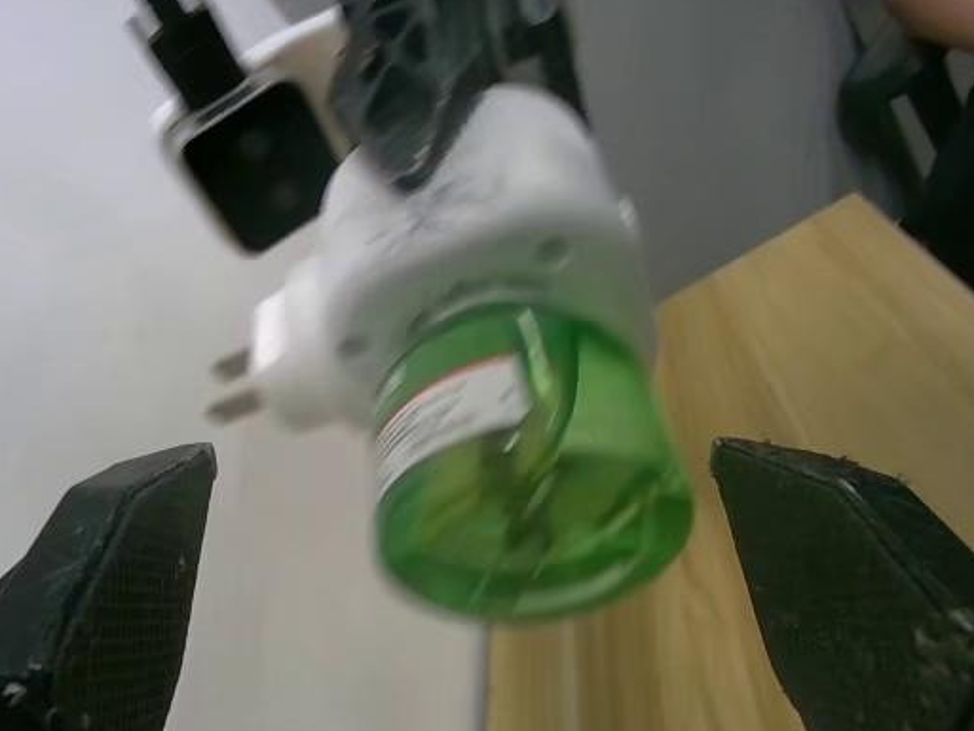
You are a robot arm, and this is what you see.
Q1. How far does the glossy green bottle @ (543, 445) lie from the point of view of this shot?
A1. 0.092 m.

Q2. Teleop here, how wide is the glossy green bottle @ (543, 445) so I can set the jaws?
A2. 0.039 m.

